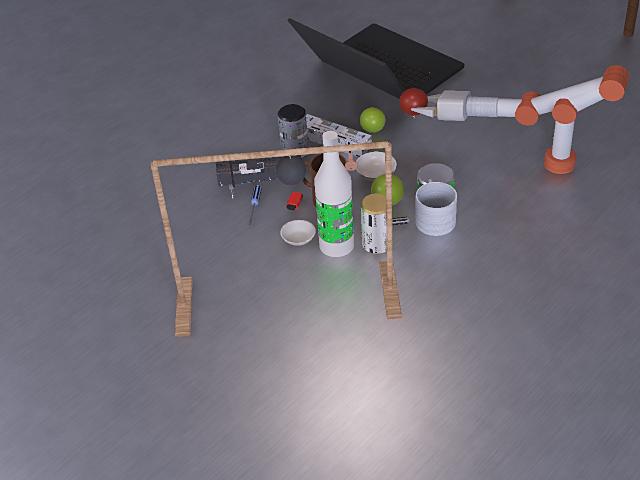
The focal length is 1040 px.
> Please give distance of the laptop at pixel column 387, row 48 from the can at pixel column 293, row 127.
around 0.51 metres
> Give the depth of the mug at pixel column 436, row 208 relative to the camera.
around 2.23 metres
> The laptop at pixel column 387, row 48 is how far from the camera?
around 2.80 metres
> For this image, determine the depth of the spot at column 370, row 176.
around 2.43 metres
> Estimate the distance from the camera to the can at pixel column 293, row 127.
around 2.43 metres
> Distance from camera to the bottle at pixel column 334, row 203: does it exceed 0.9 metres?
yes
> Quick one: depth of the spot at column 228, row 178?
around 2.43 metres
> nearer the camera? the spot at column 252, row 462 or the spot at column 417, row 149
the spot at column 252, row 462
